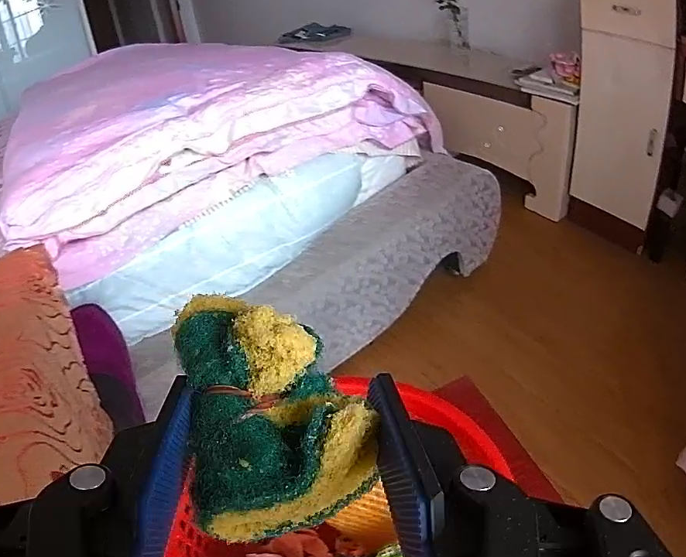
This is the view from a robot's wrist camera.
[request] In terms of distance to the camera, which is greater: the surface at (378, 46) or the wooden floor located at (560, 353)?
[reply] surface at (378, 46)
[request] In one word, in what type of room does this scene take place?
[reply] Bedroom
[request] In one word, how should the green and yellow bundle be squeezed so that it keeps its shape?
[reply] Gently
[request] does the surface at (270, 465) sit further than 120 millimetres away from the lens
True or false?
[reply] False.
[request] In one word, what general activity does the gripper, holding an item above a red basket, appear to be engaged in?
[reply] Sorting
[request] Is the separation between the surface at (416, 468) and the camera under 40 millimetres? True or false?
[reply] False.
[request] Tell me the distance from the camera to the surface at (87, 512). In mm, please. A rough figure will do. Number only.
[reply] 63
